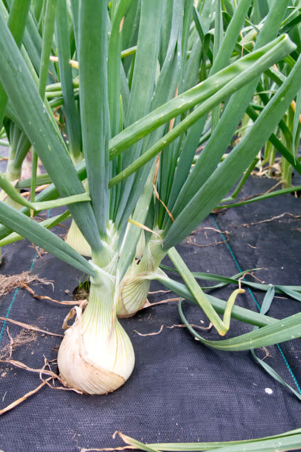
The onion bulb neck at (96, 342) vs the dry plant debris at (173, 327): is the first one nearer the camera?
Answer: Yep
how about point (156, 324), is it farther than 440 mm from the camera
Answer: Yep
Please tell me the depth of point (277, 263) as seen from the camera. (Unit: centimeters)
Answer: 80.5 cm
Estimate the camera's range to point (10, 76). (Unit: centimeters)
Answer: 39.4 cm
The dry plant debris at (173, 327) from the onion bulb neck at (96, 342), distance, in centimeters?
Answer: 13.3 cm
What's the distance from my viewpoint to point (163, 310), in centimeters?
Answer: 67.6 cm
